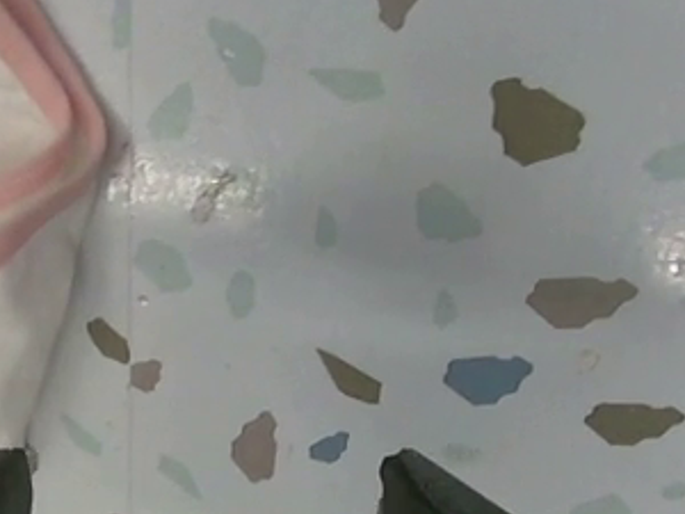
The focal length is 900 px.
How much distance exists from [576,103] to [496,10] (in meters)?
0.024

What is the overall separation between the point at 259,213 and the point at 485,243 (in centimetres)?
4.9

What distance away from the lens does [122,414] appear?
229 millimetres

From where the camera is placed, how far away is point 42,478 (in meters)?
0.241

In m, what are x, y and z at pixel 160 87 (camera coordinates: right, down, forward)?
(-0.040, -0.037, 0.199)

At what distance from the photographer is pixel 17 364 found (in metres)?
0.203

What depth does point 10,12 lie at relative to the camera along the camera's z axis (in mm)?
198

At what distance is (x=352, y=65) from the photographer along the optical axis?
0.191m

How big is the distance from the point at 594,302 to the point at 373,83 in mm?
65

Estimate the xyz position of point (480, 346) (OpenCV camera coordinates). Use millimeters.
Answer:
(30, 20, 205)

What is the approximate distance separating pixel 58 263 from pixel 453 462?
10.5 centimetres

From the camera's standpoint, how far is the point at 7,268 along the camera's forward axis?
0.194 m

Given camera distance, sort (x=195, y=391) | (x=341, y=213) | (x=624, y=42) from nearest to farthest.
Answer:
(x=624, y=42) → (x=341, y=213) → (x=195, y=391)

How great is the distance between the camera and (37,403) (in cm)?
23.3

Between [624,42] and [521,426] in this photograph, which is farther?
[521,426]

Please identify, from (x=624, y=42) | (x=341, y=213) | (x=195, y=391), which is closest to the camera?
(x=624, y=42)

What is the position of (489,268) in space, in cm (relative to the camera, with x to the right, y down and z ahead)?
(3.1, 0.3, 19.9)

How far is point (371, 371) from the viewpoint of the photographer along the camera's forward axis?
21.1 centimetres

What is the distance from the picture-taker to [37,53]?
0.654 feet

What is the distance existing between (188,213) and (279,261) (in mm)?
24

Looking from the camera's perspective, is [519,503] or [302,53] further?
[519,503]

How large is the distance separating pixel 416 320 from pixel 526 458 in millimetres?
41
